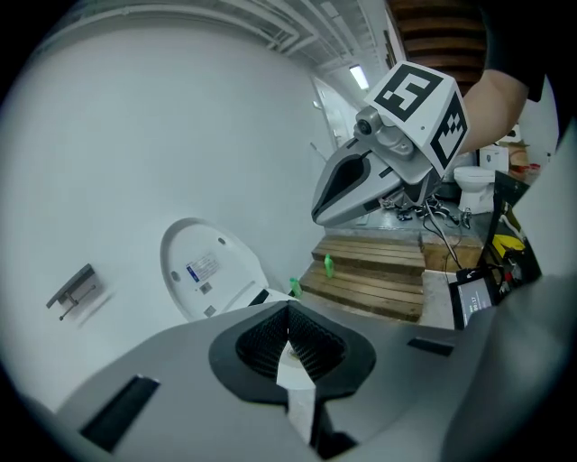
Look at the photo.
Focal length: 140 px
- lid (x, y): (209, 270)
